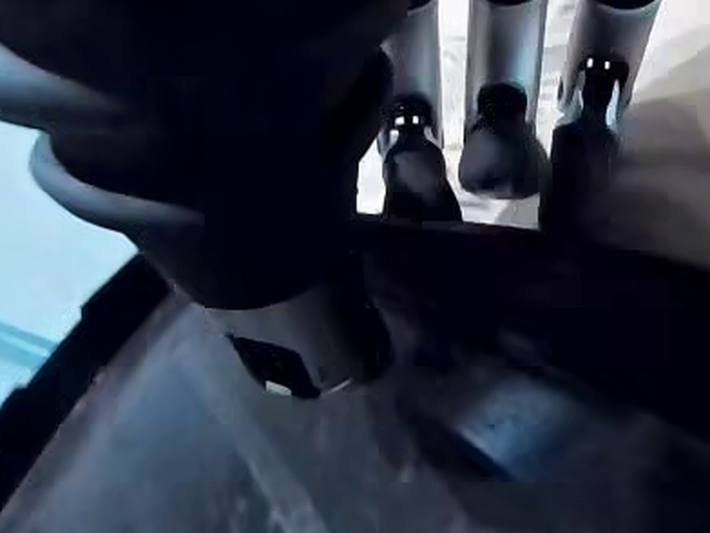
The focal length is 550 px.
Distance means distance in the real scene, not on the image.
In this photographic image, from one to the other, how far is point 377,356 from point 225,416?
0.073 m

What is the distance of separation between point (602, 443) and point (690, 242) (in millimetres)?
58

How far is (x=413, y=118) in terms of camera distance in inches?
5.85

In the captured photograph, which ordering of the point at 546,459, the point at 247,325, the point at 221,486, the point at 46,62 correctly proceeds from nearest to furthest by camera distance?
the point at 46,62
the point at 247,325
the point at 546,459
the point at 221,486

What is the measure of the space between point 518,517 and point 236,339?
6.7 cm

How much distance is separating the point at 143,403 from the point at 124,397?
0.049 ft

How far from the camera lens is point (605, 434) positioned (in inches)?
4.39

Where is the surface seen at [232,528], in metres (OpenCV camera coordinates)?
(-0.028, 0.062, 0.139)

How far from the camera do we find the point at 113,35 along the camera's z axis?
4.8 cm

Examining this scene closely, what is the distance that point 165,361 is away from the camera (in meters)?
0.195

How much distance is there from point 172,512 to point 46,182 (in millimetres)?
111

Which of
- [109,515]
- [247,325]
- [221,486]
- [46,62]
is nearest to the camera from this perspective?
[46,62]

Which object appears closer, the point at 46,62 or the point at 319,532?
the point at 46,62

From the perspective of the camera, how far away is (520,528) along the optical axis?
10.8 centimetres

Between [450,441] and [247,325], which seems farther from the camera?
[450,441]

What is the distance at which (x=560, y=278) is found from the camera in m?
0.128

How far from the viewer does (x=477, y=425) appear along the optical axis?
0.119 m

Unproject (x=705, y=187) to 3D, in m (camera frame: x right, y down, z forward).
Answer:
(0.092, -0.021, 0.133)

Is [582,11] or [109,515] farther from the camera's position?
[109,515]

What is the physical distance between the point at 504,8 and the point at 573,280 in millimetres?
66

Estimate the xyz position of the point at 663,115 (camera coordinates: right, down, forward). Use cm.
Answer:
(9.1, -4.5, 15.0)

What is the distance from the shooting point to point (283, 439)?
144mm

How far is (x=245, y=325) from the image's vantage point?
86mm
